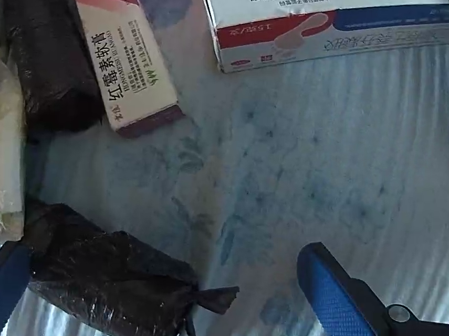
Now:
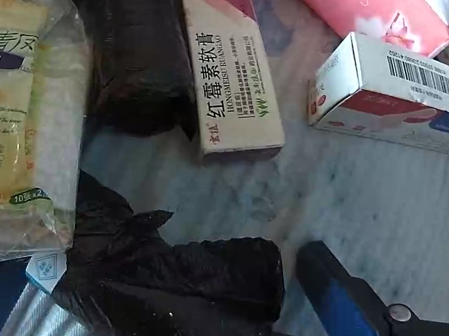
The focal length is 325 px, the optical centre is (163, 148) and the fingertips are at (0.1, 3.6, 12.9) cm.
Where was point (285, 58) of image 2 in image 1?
[187, 20]
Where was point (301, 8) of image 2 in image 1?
out of view
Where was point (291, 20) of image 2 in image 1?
out of view
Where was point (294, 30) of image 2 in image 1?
out of view
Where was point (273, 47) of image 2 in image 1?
[175, 14]
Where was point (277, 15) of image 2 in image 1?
out of view
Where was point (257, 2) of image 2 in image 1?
out of view
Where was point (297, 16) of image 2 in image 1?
out of view
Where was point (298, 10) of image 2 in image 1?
out of view
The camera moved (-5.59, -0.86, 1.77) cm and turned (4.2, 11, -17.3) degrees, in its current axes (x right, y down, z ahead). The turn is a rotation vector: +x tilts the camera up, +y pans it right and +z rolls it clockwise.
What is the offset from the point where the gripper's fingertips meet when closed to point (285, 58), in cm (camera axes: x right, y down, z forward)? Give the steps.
In image 1: (187, 20)
Lens distortion: large, but it has little effect on this depth
Corrected for the turn = (187, 20) rotated by (-4.2, -11, 17.3) degrees = (158, 50)
Shift in x = 158 - 285 = -127 px
Pixels from centre = 158 - 163 = -5 px
Depth = (focal length * move right - pixels from centre * move ahead) / shift = (325 * (-5.59) - (-5) * 1.77) / (-127) = (-1816.75 - (-8.85)) / (-127) = -1807.9 / (-127) = 14.2 cm
Right of the camera: about 5.8 cm
Down from the camera: about -4.3 cm
From the fingertips = (right, down, depth) - fingertips = (5.8, -4.3, 14.2) - (0.1, 3.6, 12.9) = (5.7, -7.9, 1.3) cm
Between the fingers? no
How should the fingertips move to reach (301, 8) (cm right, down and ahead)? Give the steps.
In image 1: out of view, so can't triangulate
Depth: about 14.4 cm
Right of the camera: about 7.0 cm
Down from the camera: about -7.2 cm
From the fingertips = (right, down, depth) - fingertips = (7.0, -7.2, 14.4) - (0.1, 3.6, 12.9) = (6.9, -10.8, 1.5) cm
Between the fingers? no
